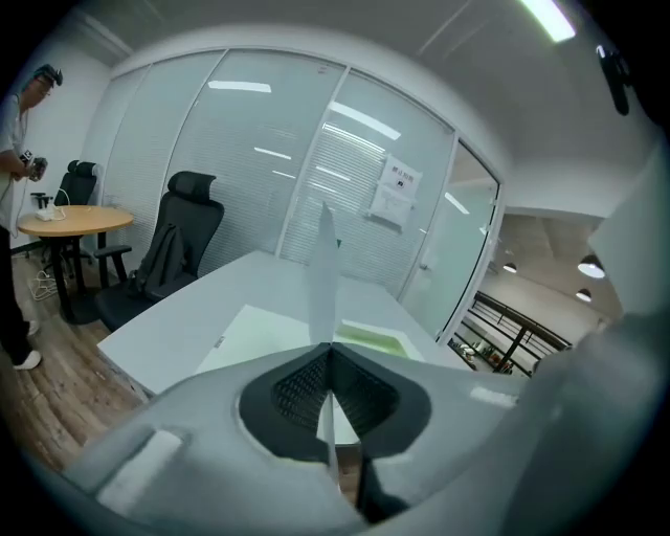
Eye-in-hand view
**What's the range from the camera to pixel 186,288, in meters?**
~0.407 meters

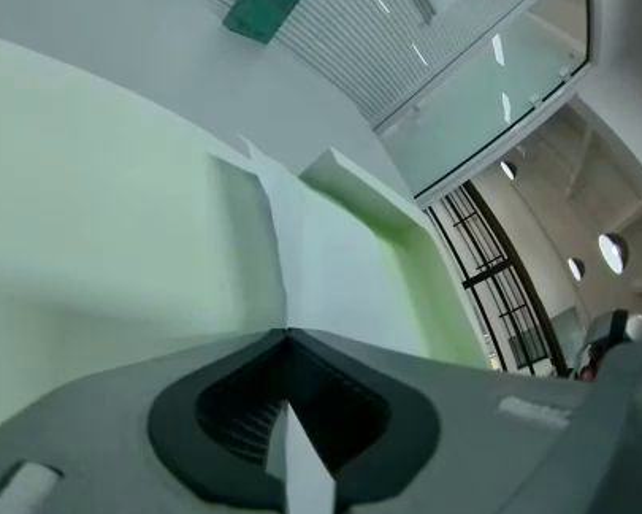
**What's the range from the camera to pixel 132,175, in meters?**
~0.116 meters

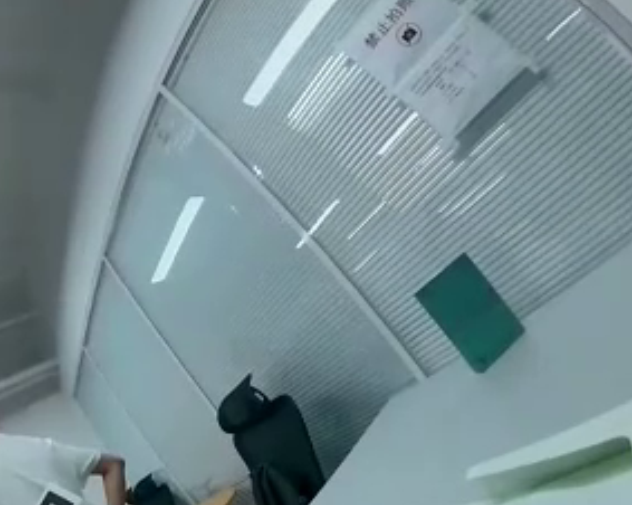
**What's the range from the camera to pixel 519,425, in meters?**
~0.449 meters

